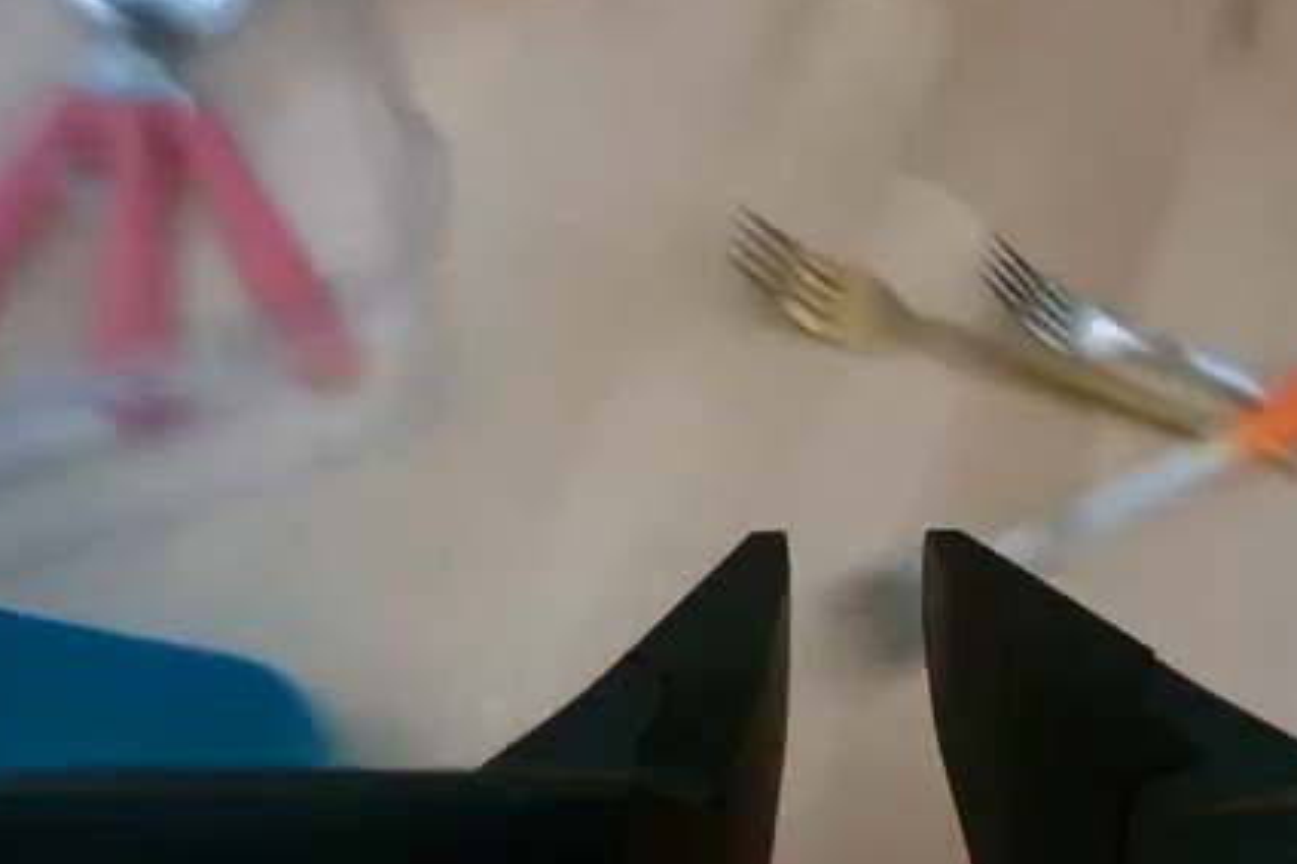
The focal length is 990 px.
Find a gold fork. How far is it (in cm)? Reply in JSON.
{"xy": [843, 306], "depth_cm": 31.9}
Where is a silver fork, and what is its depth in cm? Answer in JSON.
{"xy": [1072, 325], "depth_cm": 33.2}
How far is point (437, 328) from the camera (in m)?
0.298
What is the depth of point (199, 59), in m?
0.316
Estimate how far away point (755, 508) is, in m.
0.294
